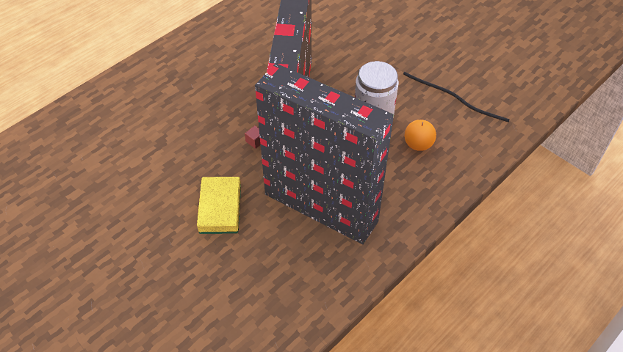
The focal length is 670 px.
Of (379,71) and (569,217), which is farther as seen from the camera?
(569,217)

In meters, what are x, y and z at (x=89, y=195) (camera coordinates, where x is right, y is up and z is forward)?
(-0.411, -0.036, 1.243)

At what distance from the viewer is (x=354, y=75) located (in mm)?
1435

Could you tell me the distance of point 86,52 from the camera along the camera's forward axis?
8.033 ft

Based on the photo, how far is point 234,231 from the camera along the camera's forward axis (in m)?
1.186

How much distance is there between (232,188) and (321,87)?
0.993 feet

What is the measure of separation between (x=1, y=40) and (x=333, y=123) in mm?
1960

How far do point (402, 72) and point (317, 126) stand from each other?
496mm

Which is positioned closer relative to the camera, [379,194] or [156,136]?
[379,194]

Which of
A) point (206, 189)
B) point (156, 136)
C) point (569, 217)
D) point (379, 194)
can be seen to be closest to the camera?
point (379, 194)

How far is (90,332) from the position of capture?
107.9cm

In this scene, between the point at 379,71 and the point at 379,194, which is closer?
the point at 379,194

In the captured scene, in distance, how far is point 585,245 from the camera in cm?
195.2

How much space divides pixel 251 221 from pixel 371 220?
0.714 ft

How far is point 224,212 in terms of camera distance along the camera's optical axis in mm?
1186

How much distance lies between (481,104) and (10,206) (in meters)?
0.935

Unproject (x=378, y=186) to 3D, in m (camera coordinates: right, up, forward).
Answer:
(0.109, -0.017, 1.092)

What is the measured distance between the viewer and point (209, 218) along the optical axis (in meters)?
1.178

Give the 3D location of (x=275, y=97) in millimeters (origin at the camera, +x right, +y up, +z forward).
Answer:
(-55, 119, 1011)

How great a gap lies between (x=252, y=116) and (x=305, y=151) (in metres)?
0.326

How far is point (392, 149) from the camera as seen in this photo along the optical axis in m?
1.311

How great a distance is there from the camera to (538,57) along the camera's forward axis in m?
1.469

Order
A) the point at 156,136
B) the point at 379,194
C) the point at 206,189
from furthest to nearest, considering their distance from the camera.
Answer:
the point at 156,136 → the point at 206,189 → the point at 379,194
